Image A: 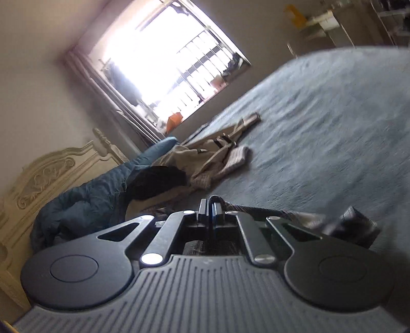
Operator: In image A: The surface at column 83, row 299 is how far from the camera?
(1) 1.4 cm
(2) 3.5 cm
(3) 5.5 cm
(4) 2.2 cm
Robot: 2
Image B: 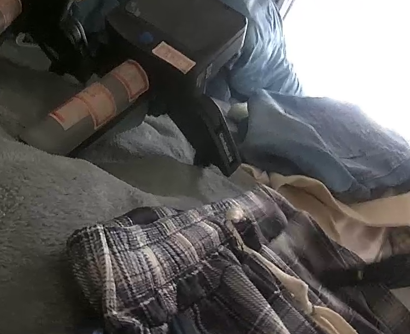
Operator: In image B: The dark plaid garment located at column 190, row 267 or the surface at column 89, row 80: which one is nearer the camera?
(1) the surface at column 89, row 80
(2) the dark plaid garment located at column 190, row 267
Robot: 2
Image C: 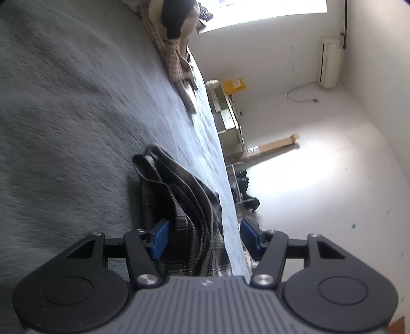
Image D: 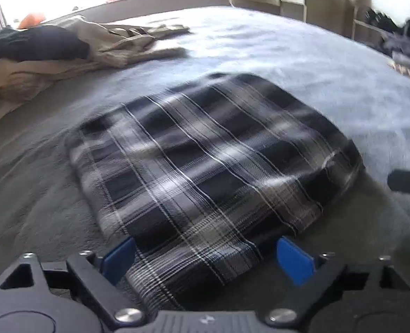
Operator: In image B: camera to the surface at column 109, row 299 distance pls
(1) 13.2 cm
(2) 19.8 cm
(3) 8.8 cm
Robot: 1
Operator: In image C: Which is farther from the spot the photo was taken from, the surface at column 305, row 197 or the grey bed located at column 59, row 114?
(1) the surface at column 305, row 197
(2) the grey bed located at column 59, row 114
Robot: 1
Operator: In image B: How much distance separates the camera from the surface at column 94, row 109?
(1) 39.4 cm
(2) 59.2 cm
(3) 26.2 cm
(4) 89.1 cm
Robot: 3
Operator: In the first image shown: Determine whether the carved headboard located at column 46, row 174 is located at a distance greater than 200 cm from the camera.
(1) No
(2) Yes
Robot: 1
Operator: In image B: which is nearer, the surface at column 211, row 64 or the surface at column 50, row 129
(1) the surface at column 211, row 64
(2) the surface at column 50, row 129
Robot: 2
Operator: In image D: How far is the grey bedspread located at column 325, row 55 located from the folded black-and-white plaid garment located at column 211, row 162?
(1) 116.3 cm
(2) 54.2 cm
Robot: 2
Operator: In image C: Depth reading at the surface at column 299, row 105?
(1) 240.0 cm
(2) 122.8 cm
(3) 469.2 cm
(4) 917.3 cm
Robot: 1
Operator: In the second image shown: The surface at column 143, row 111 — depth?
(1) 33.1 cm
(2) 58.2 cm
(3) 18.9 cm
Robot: 1
